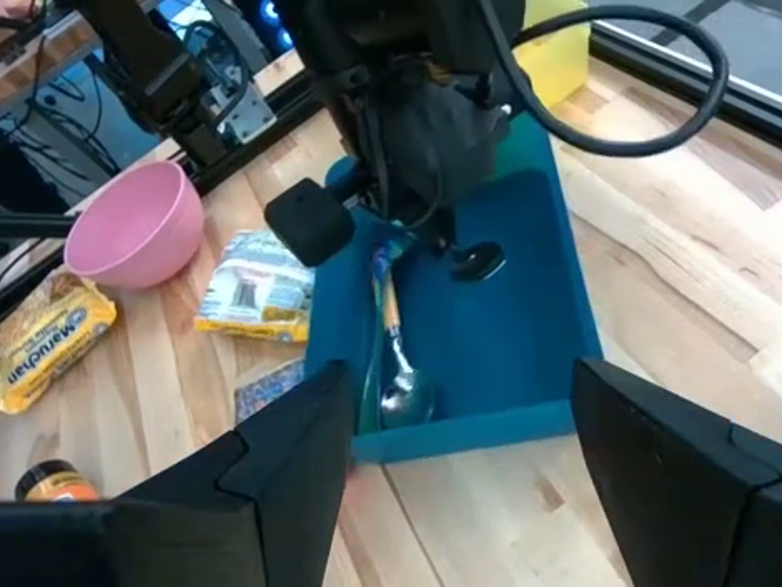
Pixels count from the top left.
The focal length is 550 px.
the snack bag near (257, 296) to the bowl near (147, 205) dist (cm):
24.9
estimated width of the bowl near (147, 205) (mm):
131
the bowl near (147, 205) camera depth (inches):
23.6
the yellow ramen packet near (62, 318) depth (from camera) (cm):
55.1
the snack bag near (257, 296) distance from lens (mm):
447
